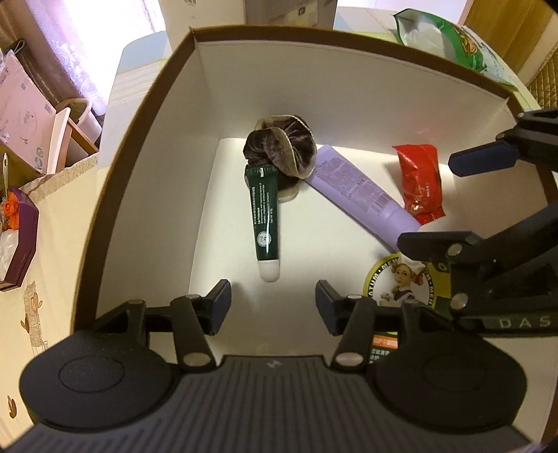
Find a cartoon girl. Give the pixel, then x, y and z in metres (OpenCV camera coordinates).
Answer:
(400,282), at (0.099, 0.048, 0.182)

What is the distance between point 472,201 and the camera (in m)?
0.189

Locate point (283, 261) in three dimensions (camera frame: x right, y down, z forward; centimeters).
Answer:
(0.7, 2.9, 19.2)

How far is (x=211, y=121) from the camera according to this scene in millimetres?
193

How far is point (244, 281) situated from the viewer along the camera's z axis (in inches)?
7.35

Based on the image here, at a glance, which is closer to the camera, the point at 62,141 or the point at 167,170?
the point at 167,170

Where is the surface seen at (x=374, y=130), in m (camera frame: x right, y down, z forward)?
(0.085, -0.077, 0.199)

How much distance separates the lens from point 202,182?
0.195m

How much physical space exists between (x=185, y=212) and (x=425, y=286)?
191 millimetres

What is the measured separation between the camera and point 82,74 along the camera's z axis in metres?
0.897

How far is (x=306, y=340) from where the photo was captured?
171 mm

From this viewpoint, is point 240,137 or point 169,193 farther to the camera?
point 240,137

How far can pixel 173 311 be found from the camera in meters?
0.090

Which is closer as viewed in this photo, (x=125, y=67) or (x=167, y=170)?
(x=167, y=170)

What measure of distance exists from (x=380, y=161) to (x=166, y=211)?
0.614ft

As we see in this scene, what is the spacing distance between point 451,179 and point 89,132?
1447 mm

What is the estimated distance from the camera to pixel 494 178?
0.156 metres

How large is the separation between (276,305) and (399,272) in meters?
0.099
